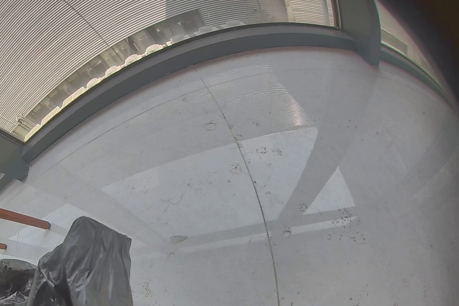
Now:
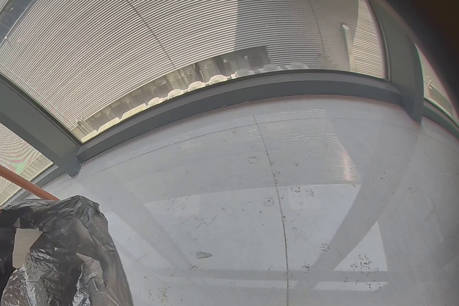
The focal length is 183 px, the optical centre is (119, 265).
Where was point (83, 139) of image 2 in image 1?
[25, 138]
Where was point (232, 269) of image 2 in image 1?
[212, 248]
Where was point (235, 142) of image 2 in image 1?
[188, 110]
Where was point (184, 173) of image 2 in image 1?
[139, 154]
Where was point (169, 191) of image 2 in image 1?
[128, 176]
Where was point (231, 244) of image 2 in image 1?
[205, 222]
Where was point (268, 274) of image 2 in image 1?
[250, 246]
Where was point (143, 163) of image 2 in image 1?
[93, 151]
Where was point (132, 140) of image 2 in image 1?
[77, 128]
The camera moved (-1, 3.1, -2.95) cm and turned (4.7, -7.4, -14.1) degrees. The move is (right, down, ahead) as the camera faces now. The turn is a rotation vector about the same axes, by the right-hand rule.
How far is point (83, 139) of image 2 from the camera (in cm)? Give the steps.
Same point in image 1: (25, 138)
Lens distortion: too large to triangulate
Depth by eye ≈ 79.0 cm
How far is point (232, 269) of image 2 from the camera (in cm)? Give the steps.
Same point in image 1: (212, 248)
Lens distortion: too large to triangulate
Depth by eye ≈ 30.5 cm
